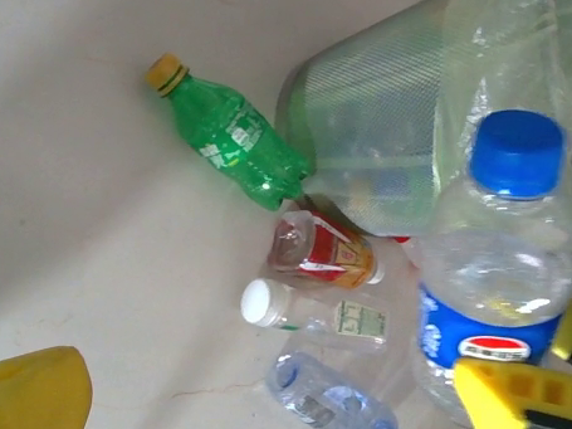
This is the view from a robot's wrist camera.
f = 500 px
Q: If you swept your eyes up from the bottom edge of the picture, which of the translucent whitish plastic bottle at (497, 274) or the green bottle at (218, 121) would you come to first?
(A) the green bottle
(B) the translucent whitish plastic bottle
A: (B)
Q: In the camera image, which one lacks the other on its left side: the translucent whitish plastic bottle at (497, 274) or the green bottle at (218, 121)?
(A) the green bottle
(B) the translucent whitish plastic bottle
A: (A)
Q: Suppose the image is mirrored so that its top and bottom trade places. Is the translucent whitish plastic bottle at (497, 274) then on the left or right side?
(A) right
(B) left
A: (A)
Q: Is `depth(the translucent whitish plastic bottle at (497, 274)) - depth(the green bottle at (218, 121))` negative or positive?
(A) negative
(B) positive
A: (A)
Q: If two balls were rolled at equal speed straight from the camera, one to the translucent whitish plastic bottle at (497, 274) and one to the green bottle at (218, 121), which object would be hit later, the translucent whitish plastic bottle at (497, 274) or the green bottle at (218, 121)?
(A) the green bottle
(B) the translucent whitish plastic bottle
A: (A)
